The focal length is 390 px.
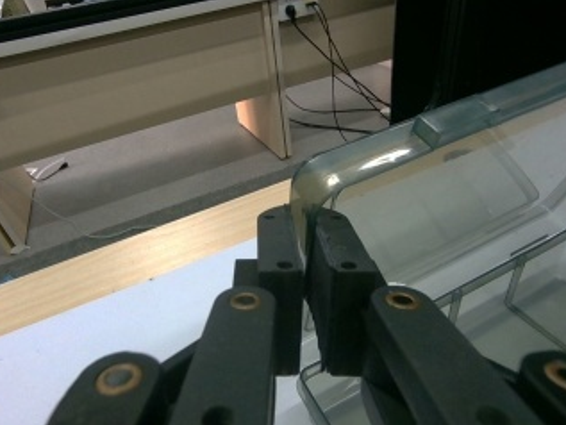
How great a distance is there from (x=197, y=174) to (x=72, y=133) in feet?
1.804

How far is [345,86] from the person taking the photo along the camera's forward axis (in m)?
2.303

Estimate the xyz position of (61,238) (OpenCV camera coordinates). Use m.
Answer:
(-0.835, 0.098, 1.422)

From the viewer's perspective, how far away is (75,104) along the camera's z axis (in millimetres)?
1256

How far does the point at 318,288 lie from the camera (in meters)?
0.087

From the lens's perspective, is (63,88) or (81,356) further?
(63,88)

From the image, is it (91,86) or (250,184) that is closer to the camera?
(91,86)

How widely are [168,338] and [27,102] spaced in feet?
4.131

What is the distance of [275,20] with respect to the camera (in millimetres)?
1404

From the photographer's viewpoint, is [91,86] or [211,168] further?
[211,168]

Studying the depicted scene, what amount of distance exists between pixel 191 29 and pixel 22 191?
991mm

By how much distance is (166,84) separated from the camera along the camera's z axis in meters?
1.363

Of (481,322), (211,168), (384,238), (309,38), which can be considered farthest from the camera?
(211,168)

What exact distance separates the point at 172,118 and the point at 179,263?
1215 mm

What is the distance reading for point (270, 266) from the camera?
0.081 meters

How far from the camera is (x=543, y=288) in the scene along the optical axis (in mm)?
255

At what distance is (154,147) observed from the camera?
1.987 metres

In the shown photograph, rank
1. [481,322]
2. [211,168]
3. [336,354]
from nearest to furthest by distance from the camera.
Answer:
[336,354]
[481,322]
[211,168]

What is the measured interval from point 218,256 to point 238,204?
0.103m

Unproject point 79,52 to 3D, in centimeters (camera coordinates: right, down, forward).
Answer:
(-63.7, -50.1, 118.0)

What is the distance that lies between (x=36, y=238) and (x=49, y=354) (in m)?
1.414

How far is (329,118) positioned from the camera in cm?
201.1

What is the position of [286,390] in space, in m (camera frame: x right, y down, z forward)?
(0.002, 0.100, 0.218)
